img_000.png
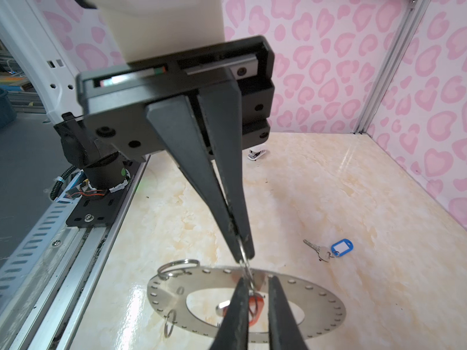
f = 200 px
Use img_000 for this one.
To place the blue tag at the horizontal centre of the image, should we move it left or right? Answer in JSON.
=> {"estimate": "left"}
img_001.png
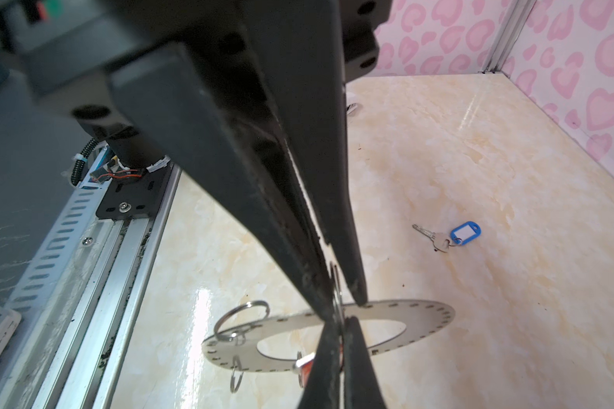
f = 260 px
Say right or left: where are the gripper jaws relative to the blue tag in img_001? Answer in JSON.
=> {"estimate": "left"}
